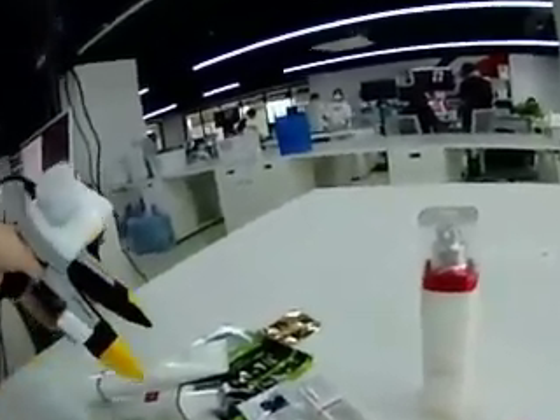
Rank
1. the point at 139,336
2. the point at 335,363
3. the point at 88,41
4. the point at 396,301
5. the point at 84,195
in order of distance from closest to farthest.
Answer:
the point at 84,195
the point at 335,363
the point at 396,301
the point at 139,336
the point at 88,41

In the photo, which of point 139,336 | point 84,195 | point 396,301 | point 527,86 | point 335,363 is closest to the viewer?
point 84,195

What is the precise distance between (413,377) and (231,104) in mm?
5853

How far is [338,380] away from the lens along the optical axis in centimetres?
31.7

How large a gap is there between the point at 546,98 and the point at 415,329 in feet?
19.70

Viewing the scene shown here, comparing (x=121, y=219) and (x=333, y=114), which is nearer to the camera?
(x=121, y=219)

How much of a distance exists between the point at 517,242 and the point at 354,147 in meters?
2.26

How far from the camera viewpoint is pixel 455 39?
15.862ft

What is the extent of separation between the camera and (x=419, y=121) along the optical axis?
3883mm

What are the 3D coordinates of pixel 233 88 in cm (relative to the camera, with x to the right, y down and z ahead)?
(-79.0, -198.9, 574.9)

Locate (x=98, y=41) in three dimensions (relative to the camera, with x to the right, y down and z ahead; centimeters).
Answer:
(-233.3, -219.9, 390.4)

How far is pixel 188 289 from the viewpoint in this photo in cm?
62.7

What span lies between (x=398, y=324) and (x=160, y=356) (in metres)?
0.30

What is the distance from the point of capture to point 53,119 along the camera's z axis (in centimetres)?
64.2

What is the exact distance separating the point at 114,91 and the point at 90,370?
491.8 cm

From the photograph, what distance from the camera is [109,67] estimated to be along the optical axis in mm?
4420

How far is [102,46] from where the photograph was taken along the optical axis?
4.12 metres

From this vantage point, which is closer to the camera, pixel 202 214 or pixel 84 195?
pixel 84 195

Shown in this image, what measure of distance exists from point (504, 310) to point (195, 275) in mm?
536

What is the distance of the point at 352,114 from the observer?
18.103 ft

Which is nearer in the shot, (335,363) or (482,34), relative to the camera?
(335,363)

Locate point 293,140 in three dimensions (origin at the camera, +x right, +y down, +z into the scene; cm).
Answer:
(10.0, -58.5, 306.9)

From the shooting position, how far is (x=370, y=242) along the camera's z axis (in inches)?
26.56
